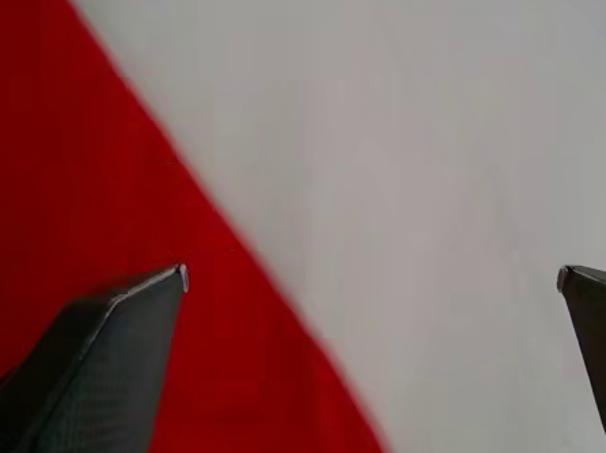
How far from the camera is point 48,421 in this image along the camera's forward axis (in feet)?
0.194

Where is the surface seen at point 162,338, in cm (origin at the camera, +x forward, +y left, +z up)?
(9.5, 2.5, -2.0)

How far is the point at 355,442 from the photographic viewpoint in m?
0.159

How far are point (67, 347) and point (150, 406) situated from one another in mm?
25

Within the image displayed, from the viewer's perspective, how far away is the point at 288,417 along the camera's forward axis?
15.2 cm

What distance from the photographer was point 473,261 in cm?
19.9

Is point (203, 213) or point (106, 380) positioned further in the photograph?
point (203, 213)

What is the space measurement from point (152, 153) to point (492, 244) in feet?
0.430

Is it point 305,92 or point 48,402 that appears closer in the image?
point 48,402

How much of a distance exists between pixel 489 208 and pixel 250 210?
0.336 ft

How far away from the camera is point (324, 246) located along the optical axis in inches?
6.97

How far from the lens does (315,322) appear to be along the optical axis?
0.548 ft

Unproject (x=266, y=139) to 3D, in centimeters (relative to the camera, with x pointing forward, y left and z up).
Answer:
(18.1, 1.2, 3.0)

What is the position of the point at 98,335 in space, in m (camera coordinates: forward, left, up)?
(0.069, 0.026, -0.014)

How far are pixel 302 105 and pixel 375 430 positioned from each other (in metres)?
0.113

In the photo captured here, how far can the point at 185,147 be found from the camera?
16.8 cm

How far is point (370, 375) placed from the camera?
0.168 m

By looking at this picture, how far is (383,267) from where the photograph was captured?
7.22 inches

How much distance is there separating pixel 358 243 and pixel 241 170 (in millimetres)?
47

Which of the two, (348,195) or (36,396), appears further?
(348,195)

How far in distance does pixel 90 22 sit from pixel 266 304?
103 mm
